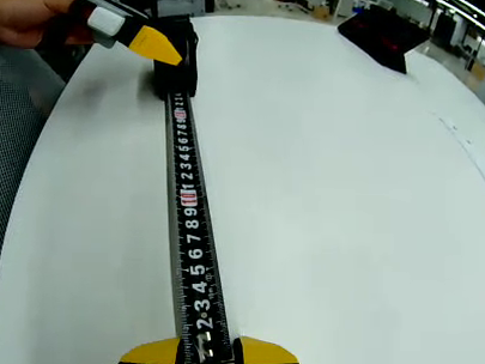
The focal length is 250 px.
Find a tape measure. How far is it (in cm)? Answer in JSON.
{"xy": [204, 333], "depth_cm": 11.2}
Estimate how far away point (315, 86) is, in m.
0.269
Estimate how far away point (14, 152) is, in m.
0.228
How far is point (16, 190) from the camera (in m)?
0.221
